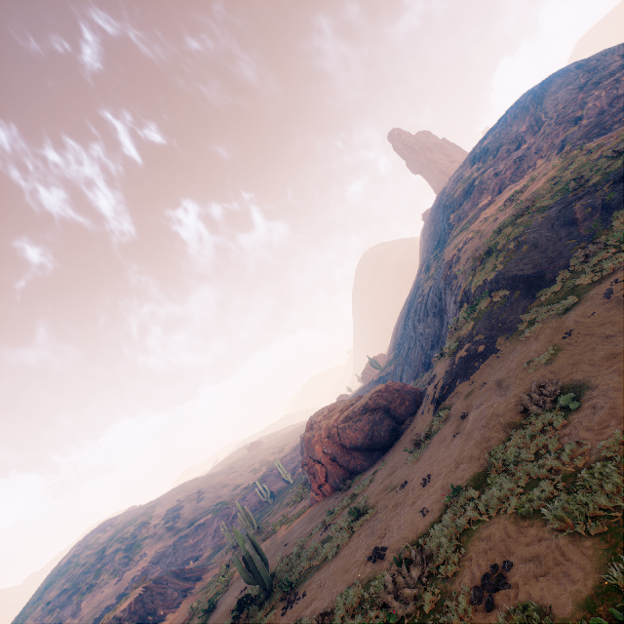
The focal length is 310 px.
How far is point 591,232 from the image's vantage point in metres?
15.9

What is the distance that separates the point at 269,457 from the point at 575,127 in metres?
78.9

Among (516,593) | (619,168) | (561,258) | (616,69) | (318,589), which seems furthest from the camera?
(616,69)

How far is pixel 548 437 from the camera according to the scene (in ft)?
25.5

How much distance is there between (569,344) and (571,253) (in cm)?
777

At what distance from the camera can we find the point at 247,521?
32.9 metres

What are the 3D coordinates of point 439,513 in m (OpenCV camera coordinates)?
(3.55, 5.62, 8.70)

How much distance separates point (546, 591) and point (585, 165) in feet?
91.6

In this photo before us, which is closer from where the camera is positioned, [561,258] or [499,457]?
[499,457]

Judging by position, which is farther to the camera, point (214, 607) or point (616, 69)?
point (616, 69)

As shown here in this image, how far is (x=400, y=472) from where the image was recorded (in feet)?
46.5

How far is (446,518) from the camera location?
8.03 meters

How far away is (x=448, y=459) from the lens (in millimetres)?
11352

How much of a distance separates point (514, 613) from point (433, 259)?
57.0 m

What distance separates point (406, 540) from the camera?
8.72m

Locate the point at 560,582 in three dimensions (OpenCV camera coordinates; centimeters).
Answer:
(362, 395, 455)

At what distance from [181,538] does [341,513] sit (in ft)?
171

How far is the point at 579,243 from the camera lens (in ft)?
52.5

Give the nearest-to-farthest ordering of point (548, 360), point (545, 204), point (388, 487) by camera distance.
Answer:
point (548, 360) → point (388, 487) → point (545, 204)

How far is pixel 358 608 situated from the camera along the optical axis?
758cm

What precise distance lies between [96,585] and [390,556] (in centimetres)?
6799

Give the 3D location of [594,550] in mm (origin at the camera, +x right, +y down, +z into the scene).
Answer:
(4135, 3492, 4570)

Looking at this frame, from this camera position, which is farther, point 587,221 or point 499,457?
point 587,221
